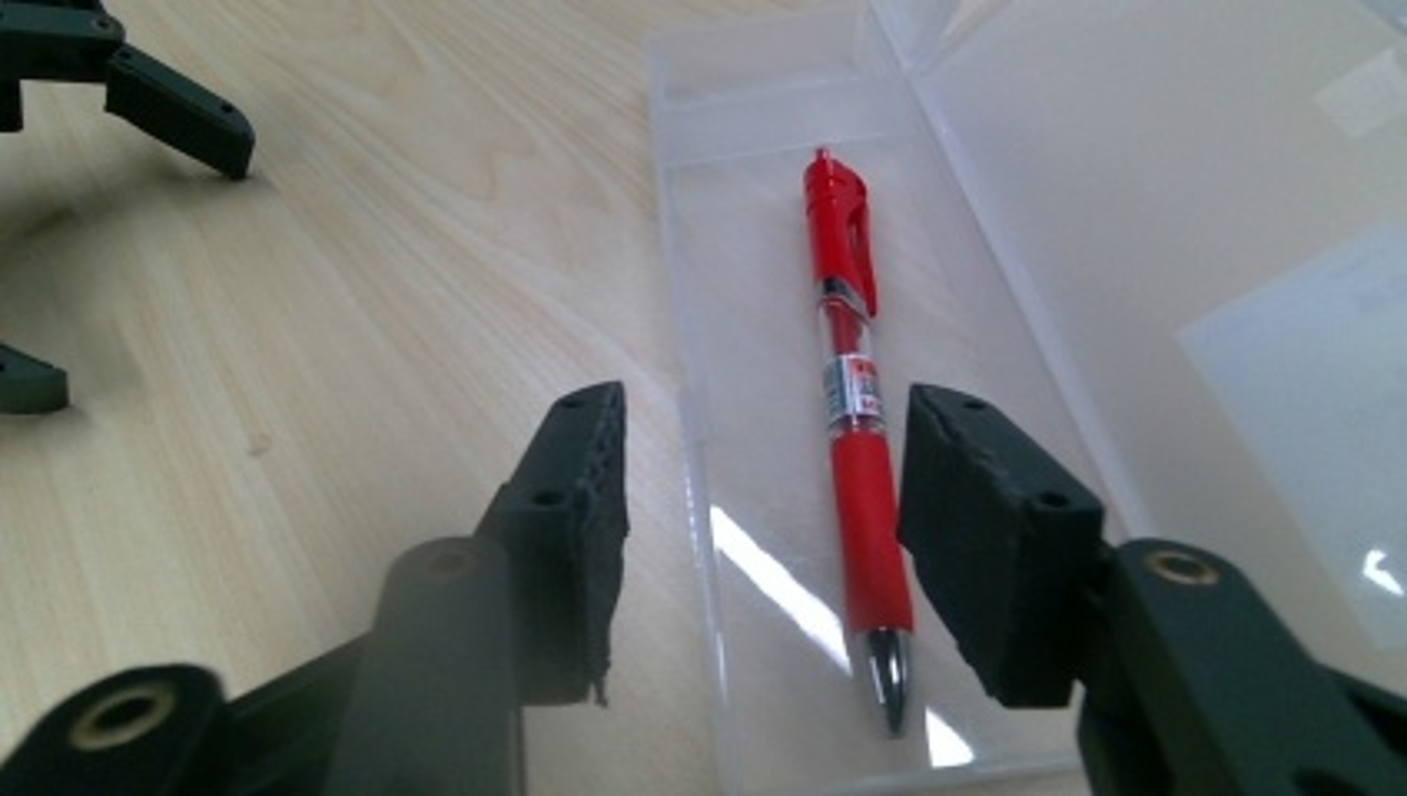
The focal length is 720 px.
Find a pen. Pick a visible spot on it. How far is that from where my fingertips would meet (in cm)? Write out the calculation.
Where the fingertips would meet: pixel (758, 453), depth ≈ 11.2 cm
Pen: pixel (837, 210), depth ≈ 17.9 cm
Ahead = object depth - fingertip depth = 17.9 - 11.2 = 6.7 cm
Right of the fingertips ≈ 2.5 cm
Down from the fingertips ≈ -5.5 cm
Distance = √(ahead² + right² + down²) = √(6.7² + 2.5² + (-5.5)²) = 9.0 cm
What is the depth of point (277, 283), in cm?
20.3
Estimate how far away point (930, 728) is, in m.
0.121
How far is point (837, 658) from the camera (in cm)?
12.9
